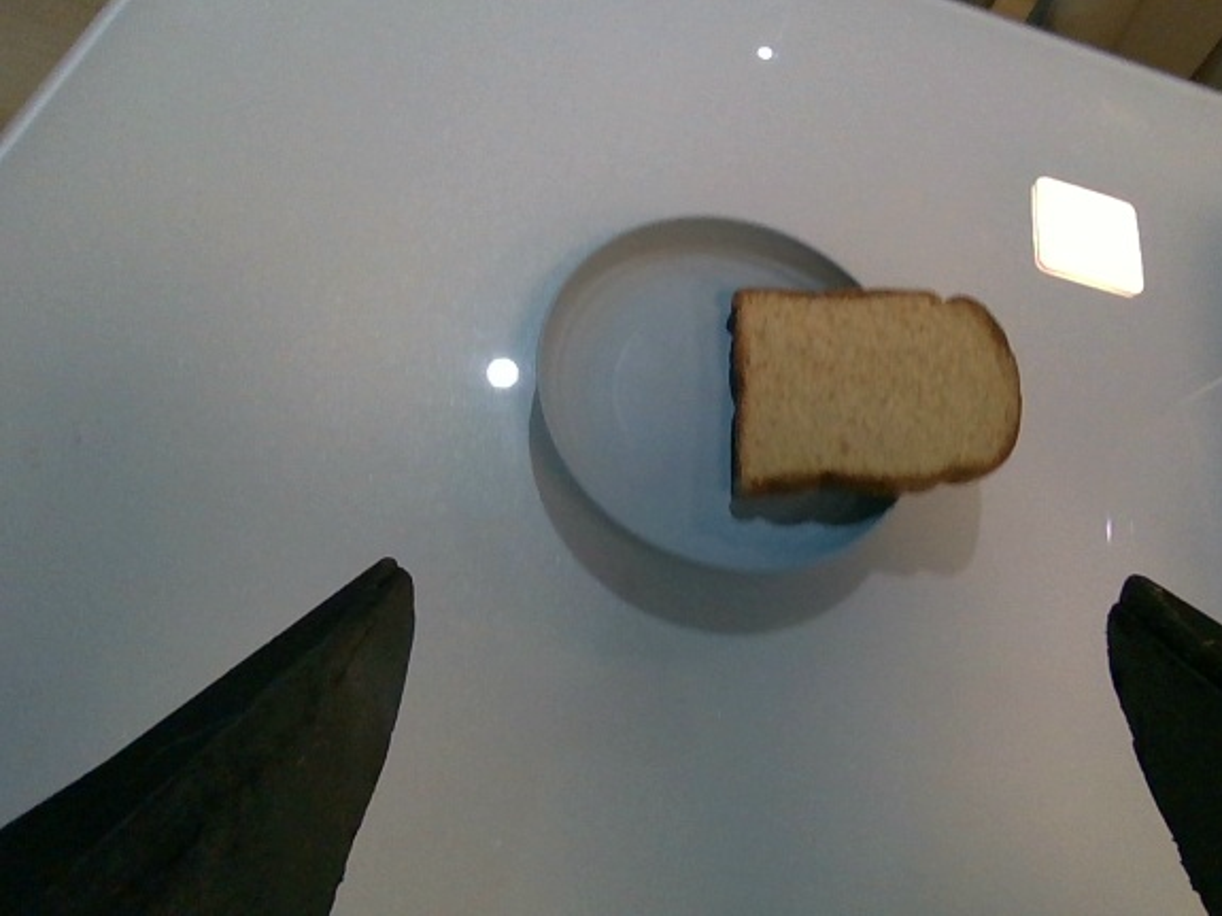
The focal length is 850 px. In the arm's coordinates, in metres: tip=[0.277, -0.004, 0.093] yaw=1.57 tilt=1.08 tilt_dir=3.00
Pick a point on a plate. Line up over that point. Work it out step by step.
Plate: pixel (628, 385)
Where the gripper would land: (513, 817)
Gap right in the image ≈ 0.033 m
Gap up in the image ≈ 0.193 m
Image right, in the arm's axes = (cos(yaw), sin(yaw)) = (cos(1.57), sin(1.57)) = (0.001, 1.000)
Image up, in the arm's axes = (-sin(yaw), cos(yaw)) = (-1.000, 0.001)
Move = gap right × image right + gap up × image up = 0.033 × (0.001, 1.000) + 0.193 × (-1.000, 0.001) = (-0.193, 0.033) m
Goal = tip + move = (0.277, -0.004) + (-0.193, 0.033) = (0.084, 0.029) m
Distance to move = √((-0.193)² + 0.033²) = 0.196 m
Lined up before the move (within 0.02 m)? 0.196 ≥ 0.02, so no
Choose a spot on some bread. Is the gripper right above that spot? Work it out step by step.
Bread: pixel (872, 389)
Where the gripper would land: (513, 817)
Gap right in the image ≈ 0.146 m
Gap up in the image ≈ 0.189 m
Image right, in the arm's axes = (cos(yaw), sin(yaw)) = (cos(1.57), sin(1.57)) = (0.001, 1.000)
Image up, in the arm's axes = (-sin(yaw), cos(yaw)) = (-1.000, 0.001)
Move = gap right × image right + gap up × image up = 0.146 × (0.001, 1.000) + 0.189 × (-1.000, 0.001) = (-0.189, 0.146) m
Goal = tip + move = (0.277, -0.004) + (-0.189, 0.146) = (0.088, 0.142) m
Distance to move = √((-0.189)² + 0.146²) = 0.239 m
Lined up (within 0.02 m)? 0.239 ≥ 0.02, so no
